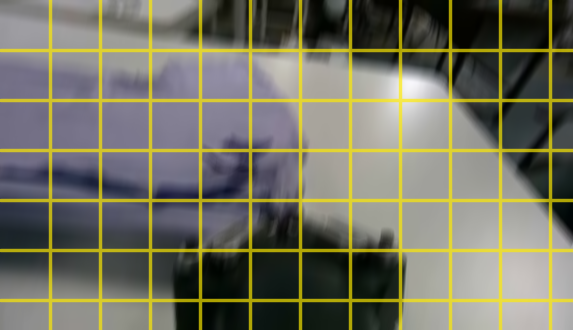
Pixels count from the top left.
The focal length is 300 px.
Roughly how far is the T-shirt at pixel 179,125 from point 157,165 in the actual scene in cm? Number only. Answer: 7.3
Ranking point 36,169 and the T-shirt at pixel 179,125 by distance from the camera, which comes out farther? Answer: T-shirt at pixel 179,125
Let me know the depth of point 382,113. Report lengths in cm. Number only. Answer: 45.3
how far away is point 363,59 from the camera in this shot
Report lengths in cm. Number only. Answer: 295.9
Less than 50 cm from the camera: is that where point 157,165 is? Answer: yes
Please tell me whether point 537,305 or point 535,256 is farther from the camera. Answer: point 535,256
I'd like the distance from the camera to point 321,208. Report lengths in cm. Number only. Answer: 29.0
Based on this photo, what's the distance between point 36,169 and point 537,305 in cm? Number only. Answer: 45.9
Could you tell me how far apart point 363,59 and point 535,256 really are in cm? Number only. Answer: 297.0
